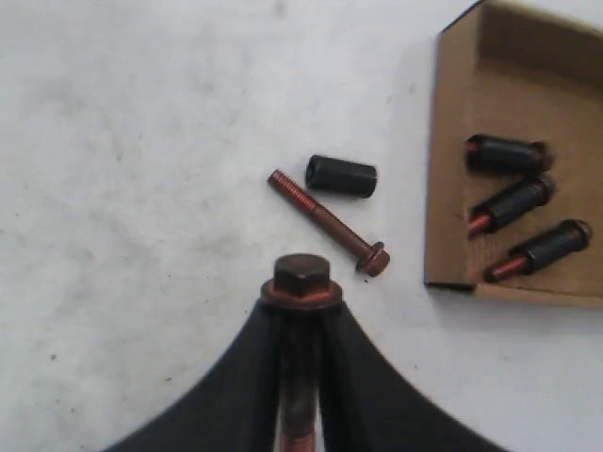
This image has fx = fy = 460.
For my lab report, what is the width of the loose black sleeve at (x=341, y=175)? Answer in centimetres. approx. 1.7 centimetres
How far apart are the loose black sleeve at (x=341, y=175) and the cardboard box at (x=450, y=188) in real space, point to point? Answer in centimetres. approx. 5.8 centimetres
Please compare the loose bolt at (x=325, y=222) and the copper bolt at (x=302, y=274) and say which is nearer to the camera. the copper bolt
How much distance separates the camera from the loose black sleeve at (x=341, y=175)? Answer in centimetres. approx. 22.9 centimetres
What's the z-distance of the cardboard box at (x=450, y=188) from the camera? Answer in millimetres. approx. 238 millimetres
